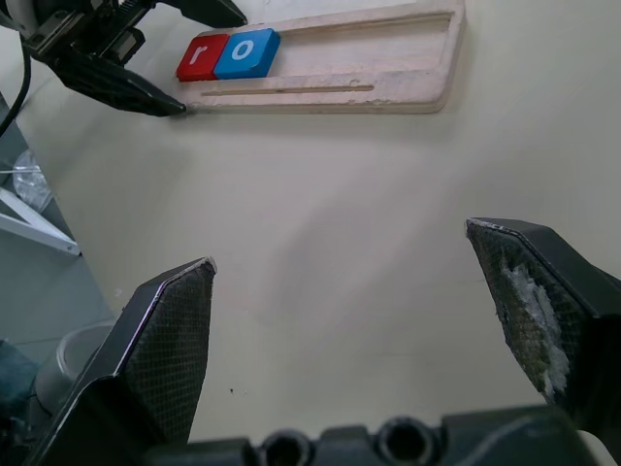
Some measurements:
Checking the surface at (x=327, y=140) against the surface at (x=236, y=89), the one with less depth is the surface at (x=327, y=140).
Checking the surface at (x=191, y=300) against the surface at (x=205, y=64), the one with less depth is the surface at (x=191, y=300).
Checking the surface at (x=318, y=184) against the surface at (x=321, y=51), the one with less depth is the surface at (x=318, y=184).
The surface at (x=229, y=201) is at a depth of 182 millimetres.
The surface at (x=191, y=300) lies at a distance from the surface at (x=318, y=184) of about 93 millimetres.
